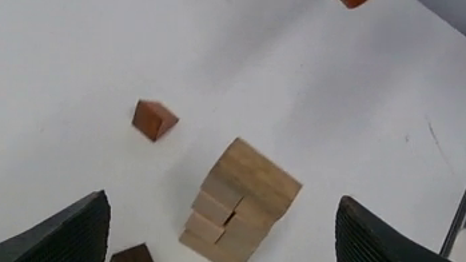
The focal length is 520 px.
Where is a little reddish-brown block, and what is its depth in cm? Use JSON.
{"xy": [154, 119], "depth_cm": 49.2}
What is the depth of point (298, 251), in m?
0.505
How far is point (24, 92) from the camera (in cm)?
49.6
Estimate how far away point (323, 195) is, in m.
0.552
